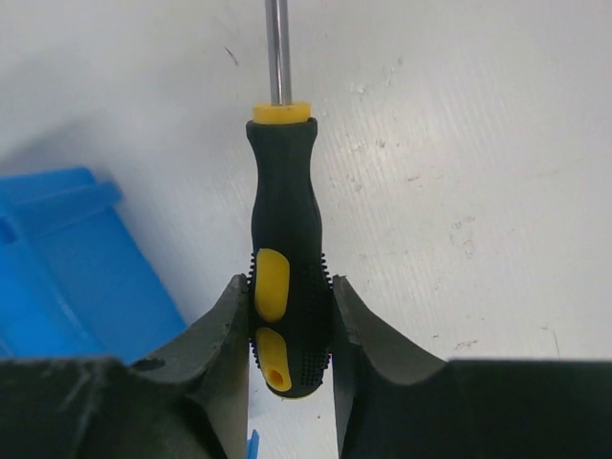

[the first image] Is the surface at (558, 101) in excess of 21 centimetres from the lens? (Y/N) Y
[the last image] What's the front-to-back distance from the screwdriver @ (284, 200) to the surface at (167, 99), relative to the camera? ~14.1 centimetres
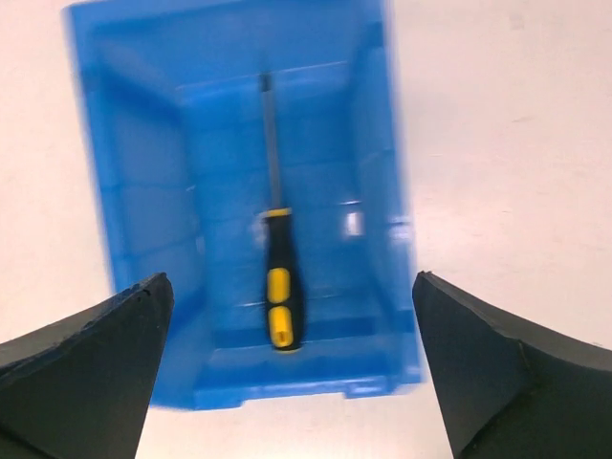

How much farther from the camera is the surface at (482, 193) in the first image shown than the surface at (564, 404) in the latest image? 21.7 centimetres
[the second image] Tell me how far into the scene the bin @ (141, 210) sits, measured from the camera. ~23.5 centimetres
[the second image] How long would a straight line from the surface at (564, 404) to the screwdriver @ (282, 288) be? ~23.2 centimetres
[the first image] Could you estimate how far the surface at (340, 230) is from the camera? ~28.6 centimetres
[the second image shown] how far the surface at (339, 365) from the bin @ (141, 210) ~16.5 centimetres
